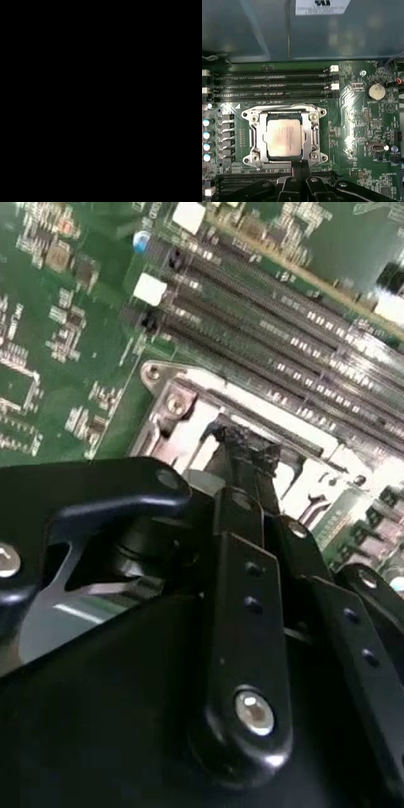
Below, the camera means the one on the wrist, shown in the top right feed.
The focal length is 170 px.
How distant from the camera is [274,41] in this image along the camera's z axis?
0.146m

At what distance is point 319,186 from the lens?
10.3 centimetres

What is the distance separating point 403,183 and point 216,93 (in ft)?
0.842

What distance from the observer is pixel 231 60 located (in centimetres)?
19.7

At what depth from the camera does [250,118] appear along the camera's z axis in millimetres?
194

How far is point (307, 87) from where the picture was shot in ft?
0.667

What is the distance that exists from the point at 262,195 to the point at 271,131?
10.0 cm

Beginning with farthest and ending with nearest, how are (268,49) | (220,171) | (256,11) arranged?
(220,171)
(268,49)
(256,11)

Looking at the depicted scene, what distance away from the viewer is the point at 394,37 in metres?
0.154

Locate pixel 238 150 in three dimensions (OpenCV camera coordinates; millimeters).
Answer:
(-78, 60, 196)

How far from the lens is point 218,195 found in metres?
0.182

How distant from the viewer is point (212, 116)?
7.67 inches

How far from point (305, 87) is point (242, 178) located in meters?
0.133

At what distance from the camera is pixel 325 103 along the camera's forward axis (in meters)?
0.207

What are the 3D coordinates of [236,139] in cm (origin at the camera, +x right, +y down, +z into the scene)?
(-8.0, 4.6, 19.6)

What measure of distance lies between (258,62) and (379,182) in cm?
21.0

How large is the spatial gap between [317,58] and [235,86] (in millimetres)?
104

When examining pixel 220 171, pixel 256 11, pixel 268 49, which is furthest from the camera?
pixel 220 171

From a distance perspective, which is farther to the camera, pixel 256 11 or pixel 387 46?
pixel 387 46

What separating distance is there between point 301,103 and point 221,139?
10.6 centimetres

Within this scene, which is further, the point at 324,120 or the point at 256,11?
the point at 324,120

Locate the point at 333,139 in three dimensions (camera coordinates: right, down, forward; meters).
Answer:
(0.036, 0.047, 0.206)

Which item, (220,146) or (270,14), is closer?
(270,14)
